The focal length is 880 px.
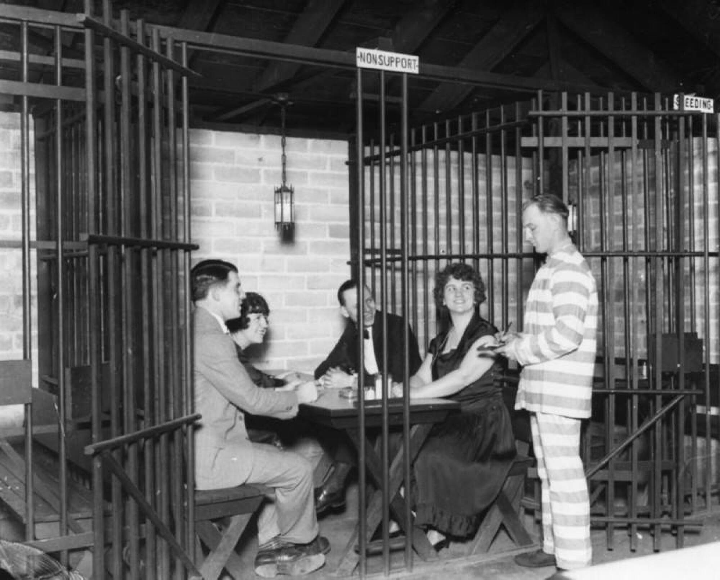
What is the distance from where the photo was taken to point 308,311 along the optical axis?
5750mm

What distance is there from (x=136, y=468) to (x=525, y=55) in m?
3.80

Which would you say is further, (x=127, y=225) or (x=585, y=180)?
(x=585, y=180)

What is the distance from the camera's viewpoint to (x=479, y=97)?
5895 mm

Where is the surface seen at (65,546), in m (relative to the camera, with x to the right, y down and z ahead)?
(-0.99, 0.86, 2.97)

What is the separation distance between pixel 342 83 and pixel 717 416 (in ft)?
9.61

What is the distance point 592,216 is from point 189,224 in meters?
3.75

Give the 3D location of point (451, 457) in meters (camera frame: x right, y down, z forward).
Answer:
(0.43, 0.79, 4.19)

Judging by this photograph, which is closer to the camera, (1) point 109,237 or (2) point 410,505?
(1) point 109,237

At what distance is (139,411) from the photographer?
345 cm

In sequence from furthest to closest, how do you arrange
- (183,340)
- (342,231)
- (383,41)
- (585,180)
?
(342,231)
(383,41)
(585,180)
(183,340)

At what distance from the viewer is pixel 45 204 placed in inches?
183

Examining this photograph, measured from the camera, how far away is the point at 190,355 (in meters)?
3.41

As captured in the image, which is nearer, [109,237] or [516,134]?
[109,237]

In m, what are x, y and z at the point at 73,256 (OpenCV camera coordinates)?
(-1.28, -0.15, 3.96)

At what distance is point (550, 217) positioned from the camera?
12.5ft

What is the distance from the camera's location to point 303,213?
5.73 m

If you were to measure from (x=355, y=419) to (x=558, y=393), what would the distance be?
34.9 inches

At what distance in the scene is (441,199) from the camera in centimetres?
626

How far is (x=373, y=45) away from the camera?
5.11 m

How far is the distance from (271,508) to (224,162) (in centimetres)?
223

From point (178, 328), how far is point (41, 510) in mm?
913

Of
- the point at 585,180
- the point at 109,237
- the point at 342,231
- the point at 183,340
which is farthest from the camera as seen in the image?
the point at 342,231
